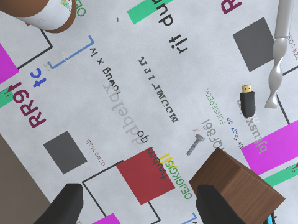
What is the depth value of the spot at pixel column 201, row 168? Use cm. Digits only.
21.7
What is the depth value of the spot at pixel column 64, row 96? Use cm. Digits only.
19.6
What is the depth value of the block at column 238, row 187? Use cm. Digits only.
17.4
